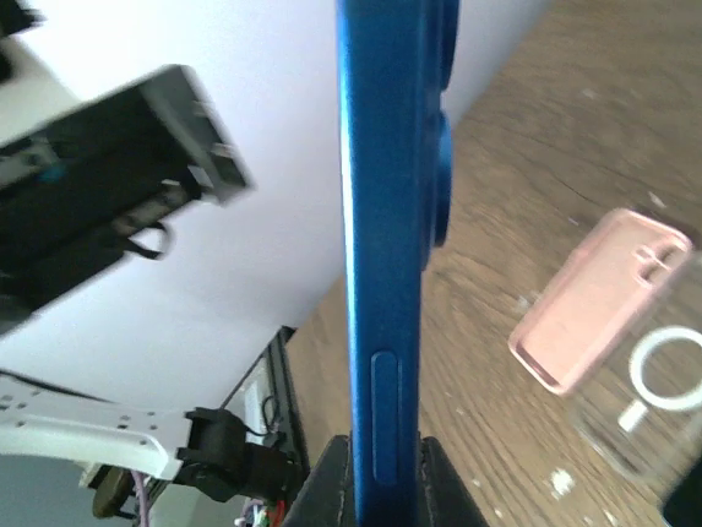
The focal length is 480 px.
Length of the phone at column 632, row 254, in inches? 6.1 inches
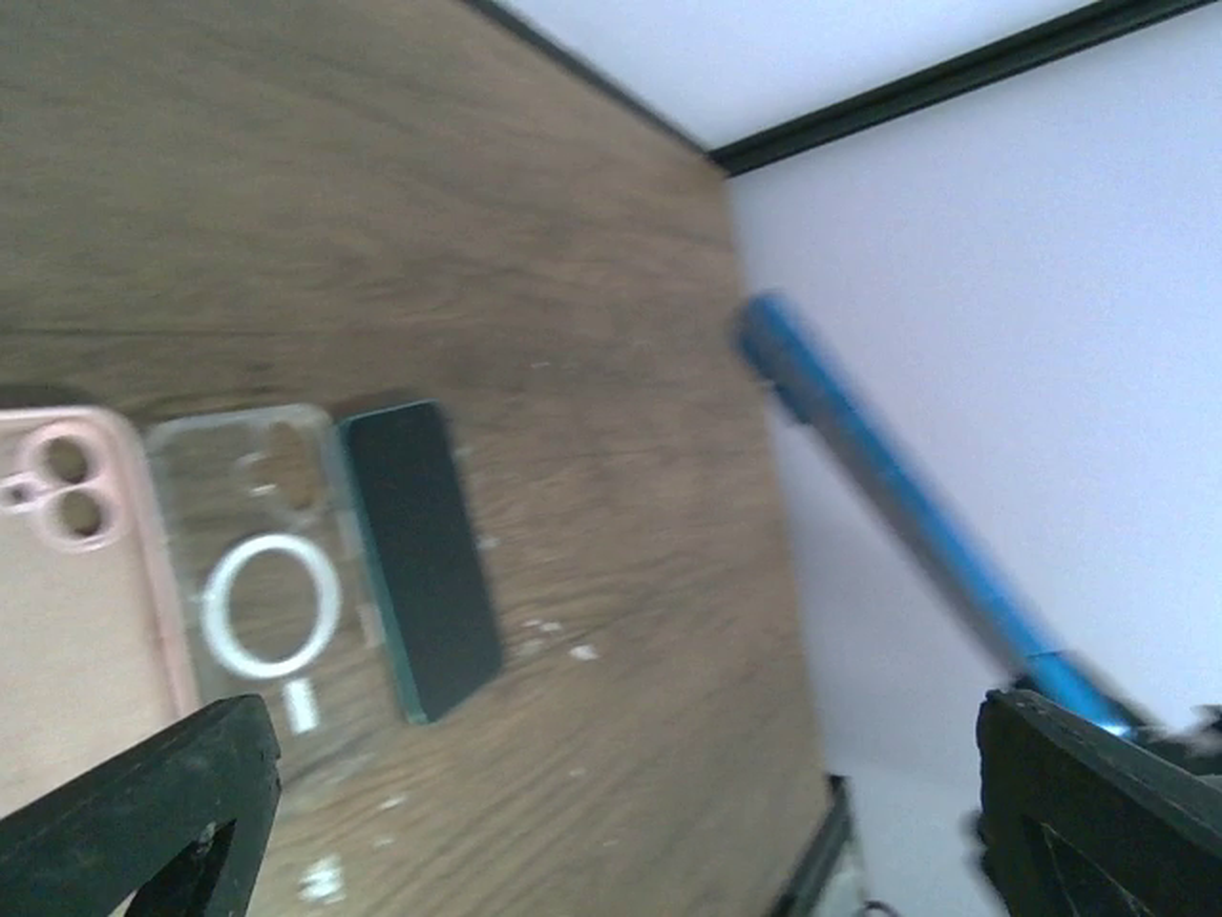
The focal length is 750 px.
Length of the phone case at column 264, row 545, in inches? 6.3 inches
